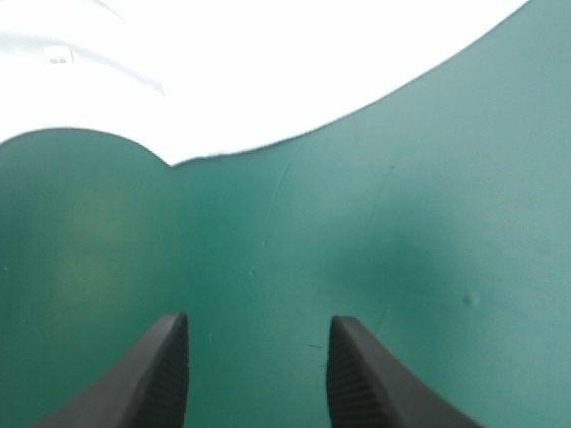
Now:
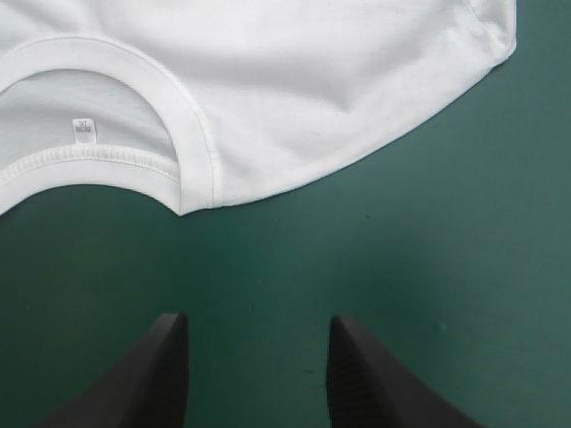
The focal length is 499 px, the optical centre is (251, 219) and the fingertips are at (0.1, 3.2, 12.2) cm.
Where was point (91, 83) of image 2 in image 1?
[65, 3]
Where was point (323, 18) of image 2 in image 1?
out of view
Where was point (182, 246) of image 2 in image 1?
[174, 202]
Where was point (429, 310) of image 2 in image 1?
[460, 280]
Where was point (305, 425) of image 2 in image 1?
[309, 406]
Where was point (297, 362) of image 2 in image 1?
[302, 337]
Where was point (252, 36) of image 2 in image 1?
out of view
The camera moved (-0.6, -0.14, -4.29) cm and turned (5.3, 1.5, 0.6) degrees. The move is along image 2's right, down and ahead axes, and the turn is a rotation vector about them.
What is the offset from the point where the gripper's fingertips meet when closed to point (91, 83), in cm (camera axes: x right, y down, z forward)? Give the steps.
In image 1: (65, 3)
Lens distortion: small
With the camera's turn undone = (65, 3) rotated by (-5.3, -1.5, -0.6) degrees = (55, 56)
Disparity in x = 55 − 91 = -36 px
Pixels from centre = 55 − 251 = -196 px
Depth = (focal length × move right − pixels from centre × move ahead) / disparity = (499 × (-0.6) − (-196) × (-4.29)) / (-36) = (-299.4 − 840.84) / (-36) = -1140.24 / (-36) = 31.7 cm
Right of the camera = (x − centre x) × depth / focal length = (91 − 251) × 31.7 / 499 = -10.2 cm
Down from the camera = (y − centre y) × depth / focal length = (83 − 219) × 31.7 / 499 = -8.6 cm
Offset = (right, down, depth) − fingertips = (-10.2, -8.6, 31.7) − (0.1, 3.2, 12.2) = (-10.3, -11.8, 19.5) cm
Between the fingers? no
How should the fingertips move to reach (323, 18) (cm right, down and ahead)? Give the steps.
In image 1: out of view, so can't triangulate
Depth by eye ≈ 28.1 cm
Right of the camera = (x − centre x) × depth / focal length = (323 − 251) × 28.1 / 499 = 4.1 cm
Down from the camera = (y − centre y) × depth / focal length = (18 − 219) × 28.1 / 499 = -11.3 cm
Offset = (right, down, depth) − fingertips = (4.1, -11.3, 28.1) − (0.1, 3.2, 12.2) = (4.0, -14.5, 15.9) cm
Between the fingers? no
